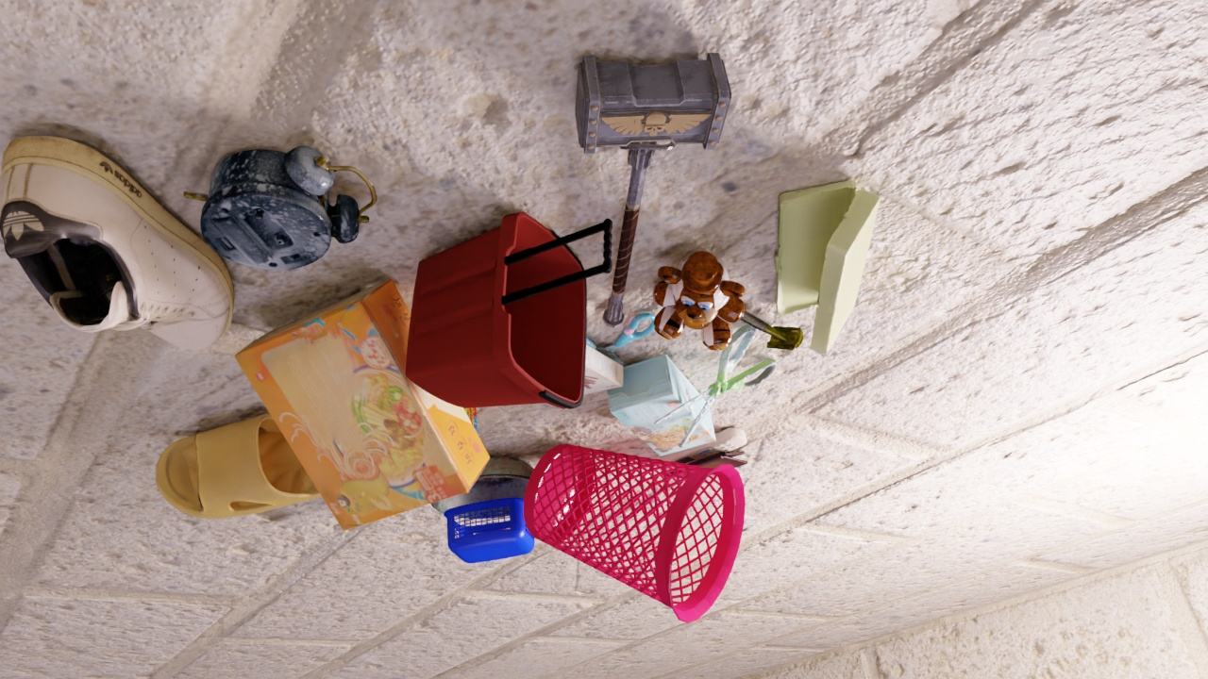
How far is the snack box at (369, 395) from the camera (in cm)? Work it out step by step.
Edges: (313, 313), (421, 507)
Actual size parallel to the image plane ≈ 20.3 cm
Size in pixels = √((421 - 313)² + (507 - 313)²) = 222 px
Focal length ≈ 870 px
Depth = focal length · actual size / size in pixels = 870 · 20.3 / 222 = 79.6 cm
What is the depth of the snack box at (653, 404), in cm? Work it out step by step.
Edges: (626, 365), (695, 447)
Actual size parallel to the image plane ≈ 12.2 cm
Size in pixels = √((695 - 626)² + (447 - 365)²) = 107 px
Depth = focal length · actual size / size in pixels = 870 · 12.2 / 107 = 99.2 cm
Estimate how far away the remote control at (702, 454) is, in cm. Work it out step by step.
Edges: (662, 457), (748, 458)
Actual size parallel to the image plane ≈ 11.6 cm
Size in pixels = √((748 - 662)² + (458 - 457)²) = 86 px
Depth = focal length · actual size / size in pixels = 870 · 11.6 / 86 = 117.3 cm
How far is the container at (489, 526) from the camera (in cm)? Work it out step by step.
Edges: (447, 539), (526, 525)
Actual size parallel to the image plane ≈ 10.8 cm
Size in pixels = √((526 - 447)² + (539 - 525)²) = 80 px
Depth = focal length · actual size / size in pixels = 870 · 10.8 / 80 = 117.5 cm
